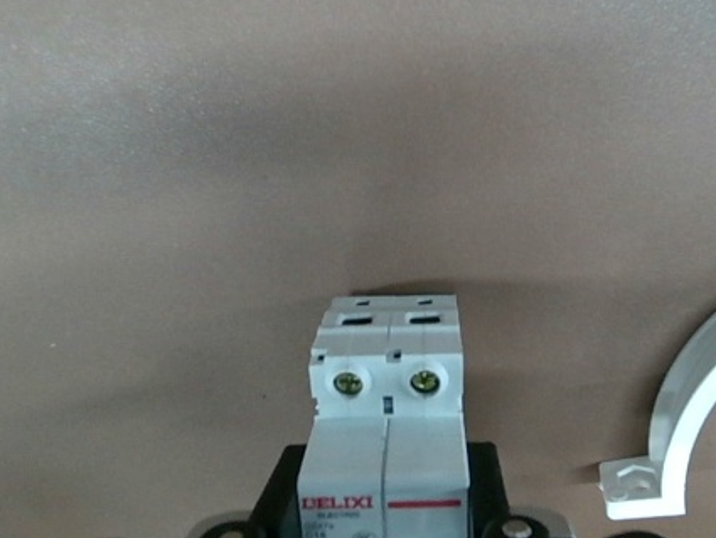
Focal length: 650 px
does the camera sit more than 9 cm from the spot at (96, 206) yes
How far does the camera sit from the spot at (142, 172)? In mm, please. roughly 202 mm
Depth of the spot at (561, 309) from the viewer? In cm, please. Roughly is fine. roughly 19 cm
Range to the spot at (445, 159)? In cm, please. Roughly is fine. roughly 18 cm
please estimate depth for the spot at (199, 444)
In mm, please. roughly 233 mm
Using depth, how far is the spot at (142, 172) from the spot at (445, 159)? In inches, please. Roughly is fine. roughly 4 in
